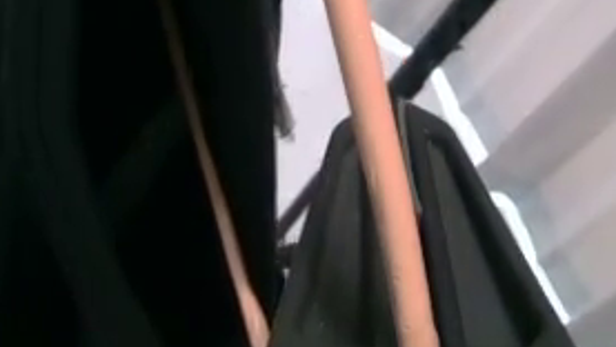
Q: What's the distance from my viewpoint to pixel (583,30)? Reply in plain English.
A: Pixel (583,30) has a depth from the camera of 1.60 meters.
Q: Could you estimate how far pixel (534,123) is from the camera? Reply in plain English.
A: The range from the camera to pixel (534,123) is 1.69 meters.
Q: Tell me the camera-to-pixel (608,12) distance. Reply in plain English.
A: Pixel (608,12) sits 1.55 meters from the camera.
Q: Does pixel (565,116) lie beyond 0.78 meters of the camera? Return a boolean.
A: true
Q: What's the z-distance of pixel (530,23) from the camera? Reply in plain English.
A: The depth of pixel (530,23) is 1.72 meters.
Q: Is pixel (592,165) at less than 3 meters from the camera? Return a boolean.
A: true
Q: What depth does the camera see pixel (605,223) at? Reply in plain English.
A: Pixel (605,223) appears at a camera distance of 1.58 meters.
